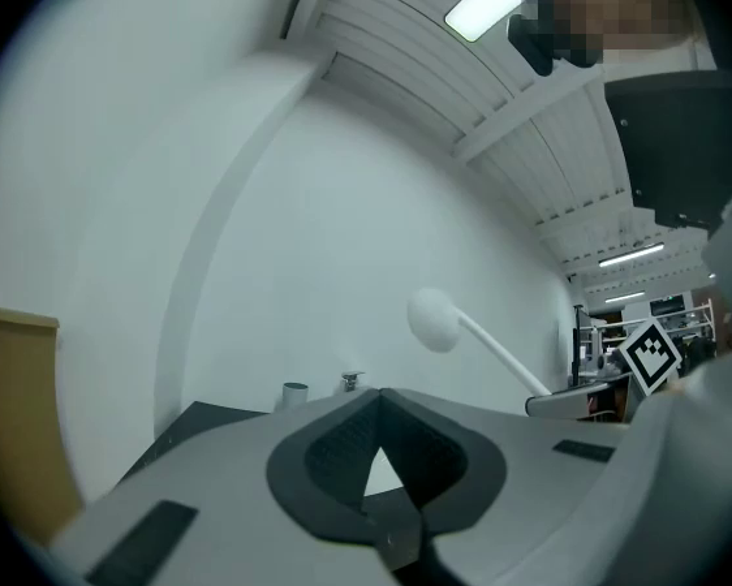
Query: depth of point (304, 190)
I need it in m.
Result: Maybe 0.850 m.
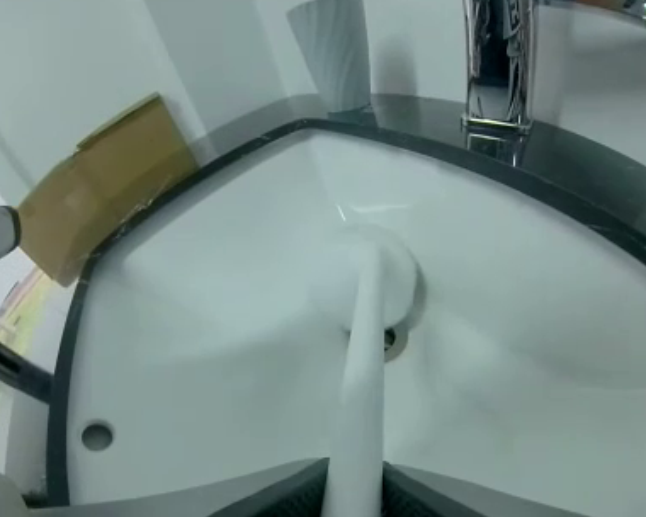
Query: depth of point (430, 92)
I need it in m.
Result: Maybe 0.315 m.
